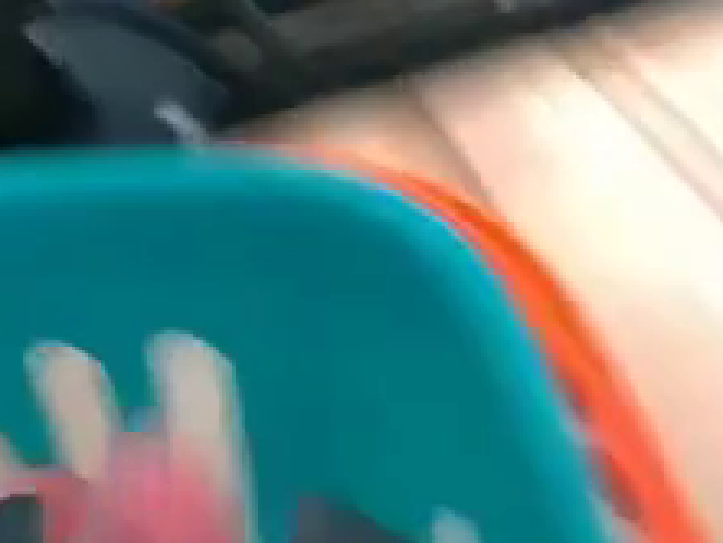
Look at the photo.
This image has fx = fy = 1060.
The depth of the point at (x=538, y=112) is 36.0 cm.
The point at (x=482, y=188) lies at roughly 33.6 cm from the camera.
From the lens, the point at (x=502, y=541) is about 16.5 cm away.
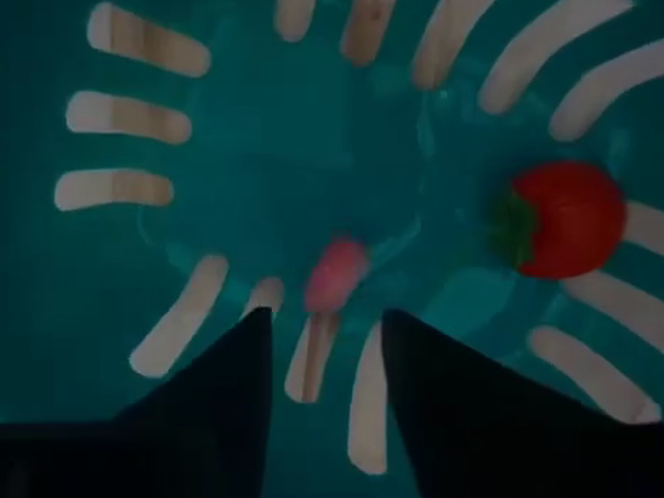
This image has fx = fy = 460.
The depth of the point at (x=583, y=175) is 16.8 cm.
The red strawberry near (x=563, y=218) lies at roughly 16.9 cm from the camera.
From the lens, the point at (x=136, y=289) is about 16.3 cm away.
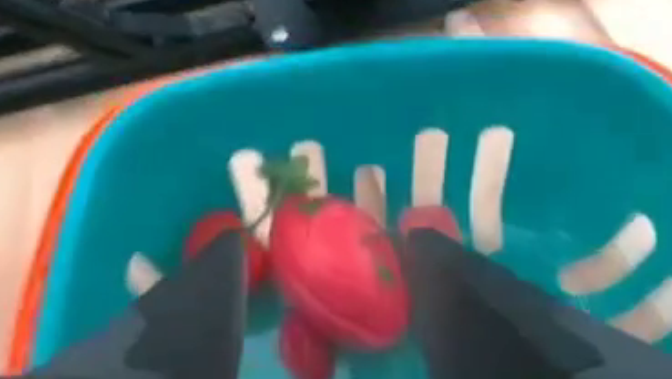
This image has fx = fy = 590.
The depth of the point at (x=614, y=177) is 23.3 cm.
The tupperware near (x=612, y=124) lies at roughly 22.4 cm from the camera.
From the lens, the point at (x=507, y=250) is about 26.8 cm away.
